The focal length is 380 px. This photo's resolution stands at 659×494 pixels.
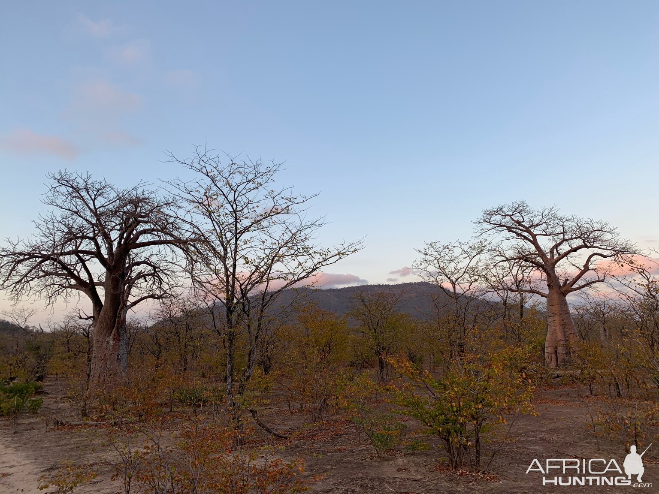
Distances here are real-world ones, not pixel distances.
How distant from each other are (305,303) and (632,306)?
694cm

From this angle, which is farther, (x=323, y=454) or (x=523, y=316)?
(x=523, y=316)

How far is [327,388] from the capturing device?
9.89m

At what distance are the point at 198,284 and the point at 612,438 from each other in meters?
8.73

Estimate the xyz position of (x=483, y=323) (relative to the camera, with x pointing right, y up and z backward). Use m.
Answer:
(5.96, -2.98, -14.73)

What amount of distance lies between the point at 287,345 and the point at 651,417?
15422 millimetres

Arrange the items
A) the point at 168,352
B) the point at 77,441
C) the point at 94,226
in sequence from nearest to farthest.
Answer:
the point at 77,441
the point at 94,226
the point at 168,352

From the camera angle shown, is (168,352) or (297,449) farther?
(168,352)

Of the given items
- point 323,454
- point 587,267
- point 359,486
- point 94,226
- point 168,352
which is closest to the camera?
point 359,486

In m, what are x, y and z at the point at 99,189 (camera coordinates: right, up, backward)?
(-7.70, 1.92, -12.78)

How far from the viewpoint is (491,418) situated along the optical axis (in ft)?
19.3

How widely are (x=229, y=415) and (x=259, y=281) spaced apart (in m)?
2.69

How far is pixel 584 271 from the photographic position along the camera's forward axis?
18219 millimetres

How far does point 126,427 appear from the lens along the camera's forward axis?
10133 millimetres

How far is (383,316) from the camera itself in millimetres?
23297

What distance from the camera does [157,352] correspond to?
2552 cm

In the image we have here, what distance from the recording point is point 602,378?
28.4ft

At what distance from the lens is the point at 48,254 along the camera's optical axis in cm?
1216

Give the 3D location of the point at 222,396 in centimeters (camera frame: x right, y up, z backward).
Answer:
(-251, -350, -891)

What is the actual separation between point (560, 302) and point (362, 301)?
10.8 metres

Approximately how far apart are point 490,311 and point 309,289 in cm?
954

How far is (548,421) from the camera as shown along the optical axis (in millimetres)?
9414
